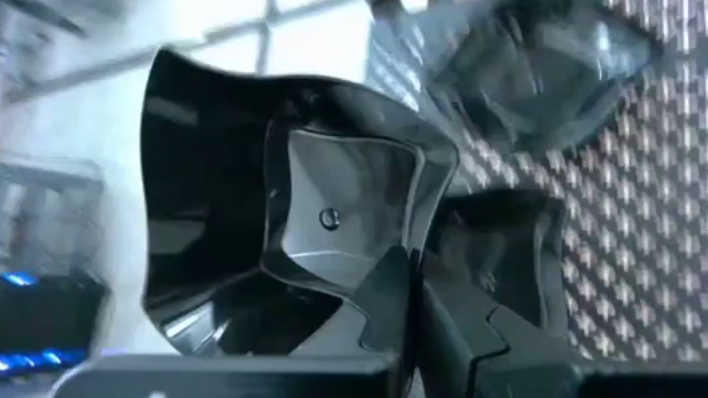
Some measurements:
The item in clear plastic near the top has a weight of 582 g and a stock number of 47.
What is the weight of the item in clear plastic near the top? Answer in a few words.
582 g
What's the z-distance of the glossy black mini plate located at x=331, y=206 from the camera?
13.7cm.
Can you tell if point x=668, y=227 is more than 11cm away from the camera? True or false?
True.
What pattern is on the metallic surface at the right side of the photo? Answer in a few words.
Repeated small cross-like shapes
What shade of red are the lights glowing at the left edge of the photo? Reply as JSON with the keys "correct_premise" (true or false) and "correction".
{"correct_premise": false, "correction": "The lights at the left edge are blue, not red."}
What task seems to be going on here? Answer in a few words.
Handling glossy dishes with a gripper
